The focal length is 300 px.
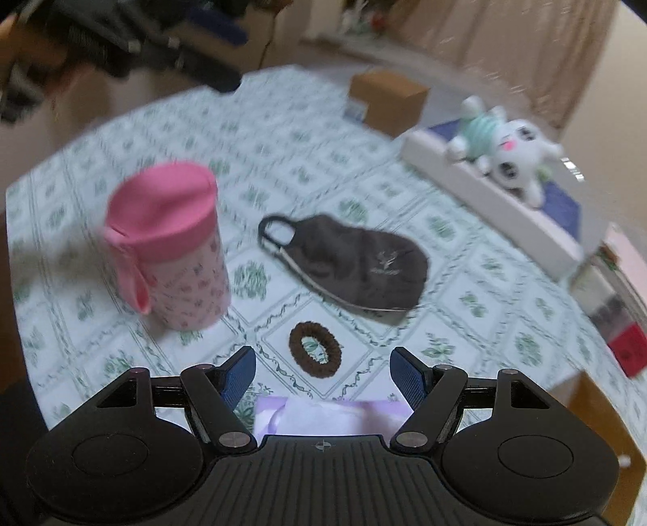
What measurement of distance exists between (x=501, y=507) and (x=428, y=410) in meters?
0.035

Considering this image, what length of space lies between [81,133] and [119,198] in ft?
1.726

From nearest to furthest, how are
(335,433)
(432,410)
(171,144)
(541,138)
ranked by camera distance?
(432,410) < (335,433) < (541,138) < (171,144)

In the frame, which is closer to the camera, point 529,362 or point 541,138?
point 529,362

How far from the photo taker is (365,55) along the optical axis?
46.82 inches

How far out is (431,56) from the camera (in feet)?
5.087

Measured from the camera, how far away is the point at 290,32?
50.67 inches

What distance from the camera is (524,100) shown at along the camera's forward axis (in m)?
1.300

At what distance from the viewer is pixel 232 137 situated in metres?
0.464

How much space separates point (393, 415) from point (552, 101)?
6.447 feet

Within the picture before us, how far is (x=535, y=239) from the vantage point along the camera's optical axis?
38.2 cm

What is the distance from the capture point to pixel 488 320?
0.321 metres

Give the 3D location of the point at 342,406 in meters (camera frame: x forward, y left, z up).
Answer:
(0.182, -0.013, -0.081)

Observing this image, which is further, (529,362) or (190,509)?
(529,362)

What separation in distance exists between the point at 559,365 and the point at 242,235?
0.434m

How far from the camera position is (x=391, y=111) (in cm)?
50.8

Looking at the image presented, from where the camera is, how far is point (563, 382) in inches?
9.83

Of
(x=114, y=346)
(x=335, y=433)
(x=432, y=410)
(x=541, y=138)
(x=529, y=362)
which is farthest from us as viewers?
(x=541, y=138)

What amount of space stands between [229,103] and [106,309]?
50.1 cm

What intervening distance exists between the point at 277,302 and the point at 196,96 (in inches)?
22.25

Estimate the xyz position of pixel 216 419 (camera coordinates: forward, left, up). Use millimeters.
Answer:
(63, 25, -33)

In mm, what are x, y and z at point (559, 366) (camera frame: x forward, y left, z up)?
(289, -306, -111)

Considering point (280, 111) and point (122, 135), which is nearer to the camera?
point (122, 135)
